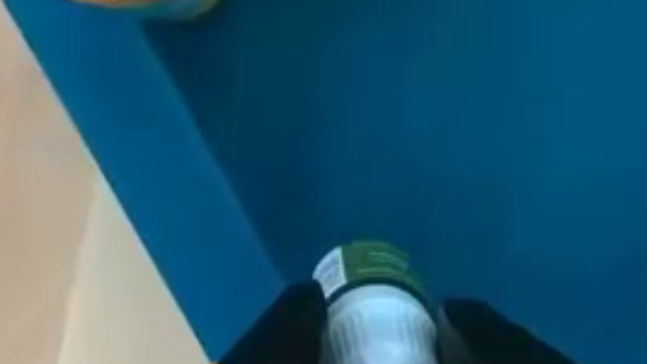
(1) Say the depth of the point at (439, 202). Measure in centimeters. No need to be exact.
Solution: ~22 cm
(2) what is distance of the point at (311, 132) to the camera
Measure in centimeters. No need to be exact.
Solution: ~22 cm
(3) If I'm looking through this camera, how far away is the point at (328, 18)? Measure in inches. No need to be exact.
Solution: ~9 in
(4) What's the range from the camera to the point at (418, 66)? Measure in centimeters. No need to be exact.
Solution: ~22 cm
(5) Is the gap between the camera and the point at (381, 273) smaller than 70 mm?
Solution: no
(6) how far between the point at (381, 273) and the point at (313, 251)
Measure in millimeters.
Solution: ~113 mm
